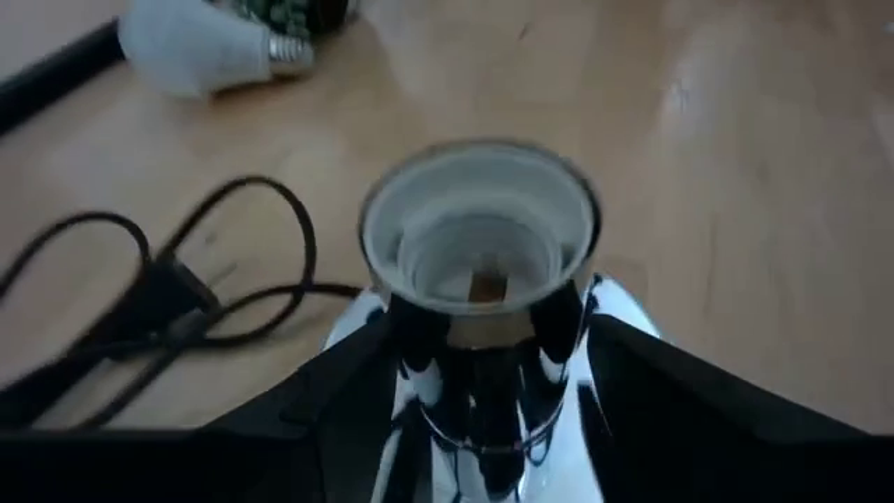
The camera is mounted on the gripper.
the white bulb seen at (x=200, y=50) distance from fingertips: 28.2cm.
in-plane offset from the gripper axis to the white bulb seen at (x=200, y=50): Left: 16.9cm; up: 7.9cm.
